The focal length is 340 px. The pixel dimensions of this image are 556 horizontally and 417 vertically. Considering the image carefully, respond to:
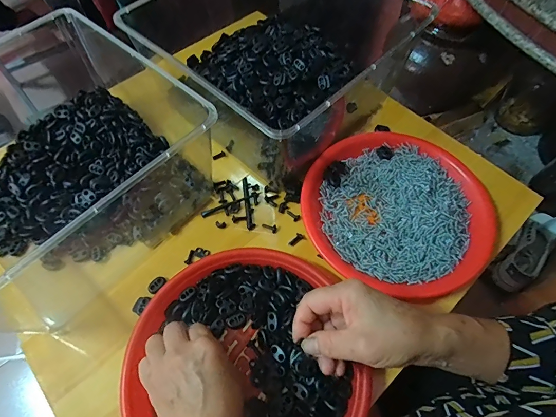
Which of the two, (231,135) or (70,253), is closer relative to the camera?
(70,253)

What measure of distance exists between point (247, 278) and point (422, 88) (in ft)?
2.897

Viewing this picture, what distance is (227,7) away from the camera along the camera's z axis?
82.6 centimetres

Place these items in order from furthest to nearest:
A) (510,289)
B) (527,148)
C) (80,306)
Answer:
(527,148), (510,289), (80,306)

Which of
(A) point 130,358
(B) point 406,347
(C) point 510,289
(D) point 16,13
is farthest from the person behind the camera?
(D) point 16,13

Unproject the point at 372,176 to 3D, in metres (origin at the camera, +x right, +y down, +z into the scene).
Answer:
(0.127, -0.042, 0.455)

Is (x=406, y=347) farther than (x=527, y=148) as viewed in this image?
No

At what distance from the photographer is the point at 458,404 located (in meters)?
0.354

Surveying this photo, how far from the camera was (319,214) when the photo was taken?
1.417ft

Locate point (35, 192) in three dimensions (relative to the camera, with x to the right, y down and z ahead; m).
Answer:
(-0.320, -0.021, 0.448)

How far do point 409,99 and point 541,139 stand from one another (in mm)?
417

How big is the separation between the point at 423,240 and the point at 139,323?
0.333 meters

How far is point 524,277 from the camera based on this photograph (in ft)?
2.653

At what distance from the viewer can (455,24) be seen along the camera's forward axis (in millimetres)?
883

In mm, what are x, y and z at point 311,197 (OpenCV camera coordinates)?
(42, -14, 434)

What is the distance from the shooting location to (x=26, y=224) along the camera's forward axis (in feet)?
1.414

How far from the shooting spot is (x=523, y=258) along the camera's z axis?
2.819 feet

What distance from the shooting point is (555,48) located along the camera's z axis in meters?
0.533

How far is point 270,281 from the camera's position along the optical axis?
1.262 ft

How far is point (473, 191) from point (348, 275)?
0.209 metres

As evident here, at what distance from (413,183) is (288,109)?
0.629 ft

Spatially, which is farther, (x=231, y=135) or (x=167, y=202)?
(x=231, y=135)

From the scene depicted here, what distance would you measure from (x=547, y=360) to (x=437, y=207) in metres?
0.184
